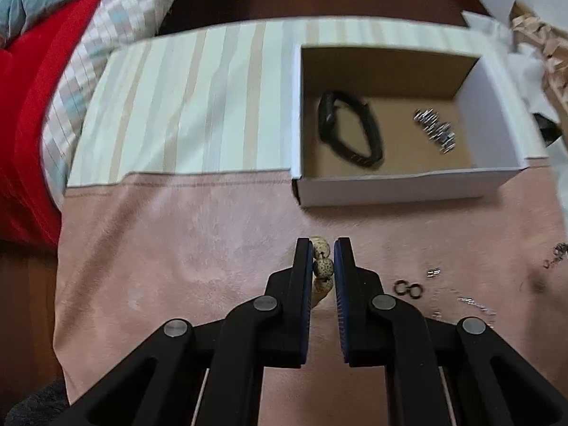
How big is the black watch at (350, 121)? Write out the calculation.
Physical size ≈ 6.5 cm
Edges: (350, 94), (350, 162)
Size in pixels = 162 - 94 = 68 px
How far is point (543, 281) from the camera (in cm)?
22.0
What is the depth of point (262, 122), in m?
0.279
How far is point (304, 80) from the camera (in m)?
0.265
